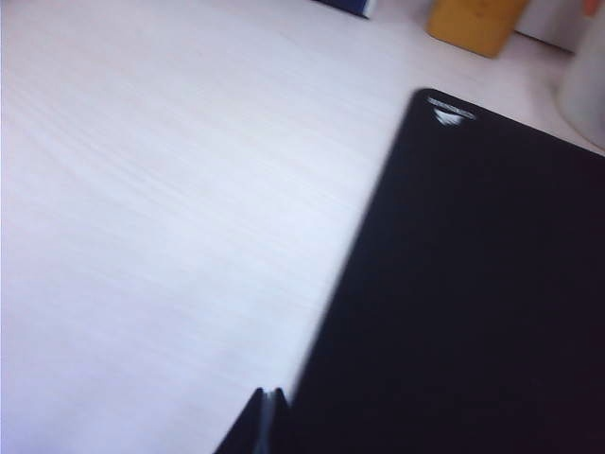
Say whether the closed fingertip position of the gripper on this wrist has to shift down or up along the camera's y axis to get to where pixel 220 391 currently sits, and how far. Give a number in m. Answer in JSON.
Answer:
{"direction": "down", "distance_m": 0.021}

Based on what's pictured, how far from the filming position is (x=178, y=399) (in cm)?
14.7

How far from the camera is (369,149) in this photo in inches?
9.87

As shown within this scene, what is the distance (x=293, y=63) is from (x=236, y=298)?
7.13 inches

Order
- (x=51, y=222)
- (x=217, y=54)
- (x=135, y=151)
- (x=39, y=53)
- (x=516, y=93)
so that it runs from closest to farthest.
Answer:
(x=51, y=222), (x=135, y=151), (x=39, y=53), (x=217, y=54), (x=516, y=93)

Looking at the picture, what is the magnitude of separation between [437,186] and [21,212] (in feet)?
0.65

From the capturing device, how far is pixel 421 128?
0.27 meters

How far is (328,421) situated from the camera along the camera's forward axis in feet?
0.49

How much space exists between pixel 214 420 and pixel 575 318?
0.542ft

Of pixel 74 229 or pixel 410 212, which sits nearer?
pixel 74 229

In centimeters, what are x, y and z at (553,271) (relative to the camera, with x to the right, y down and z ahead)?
(12.0, 2.3, 21.2)

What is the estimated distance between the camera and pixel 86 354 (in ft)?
0.49

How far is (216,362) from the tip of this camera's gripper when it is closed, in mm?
68

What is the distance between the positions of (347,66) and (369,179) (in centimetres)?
10.9

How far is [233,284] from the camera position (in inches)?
7.03

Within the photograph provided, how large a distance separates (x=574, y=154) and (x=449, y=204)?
11.1 centimetres

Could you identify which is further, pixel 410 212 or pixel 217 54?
pixel 217 54

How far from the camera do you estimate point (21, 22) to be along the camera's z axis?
257 millimetres

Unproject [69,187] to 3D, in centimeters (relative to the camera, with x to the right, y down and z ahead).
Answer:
(-10.6, -1.7, 19.2)

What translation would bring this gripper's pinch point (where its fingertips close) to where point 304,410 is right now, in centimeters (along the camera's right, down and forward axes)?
(0.8, 2.7, 5.3)

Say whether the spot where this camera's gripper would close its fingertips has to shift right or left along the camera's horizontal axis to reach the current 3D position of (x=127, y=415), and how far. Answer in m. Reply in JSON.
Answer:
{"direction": "left", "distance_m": 0.050}

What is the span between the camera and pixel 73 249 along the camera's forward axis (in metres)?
0.17

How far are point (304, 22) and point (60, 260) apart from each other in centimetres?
24.8

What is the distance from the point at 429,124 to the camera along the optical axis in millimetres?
268

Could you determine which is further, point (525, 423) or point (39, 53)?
point (39, 53)

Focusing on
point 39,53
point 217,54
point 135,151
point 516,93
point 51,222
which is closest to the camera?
point 51,222

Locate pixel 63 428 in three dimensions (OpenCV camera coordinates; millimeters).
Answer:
(-77, 64, 135)
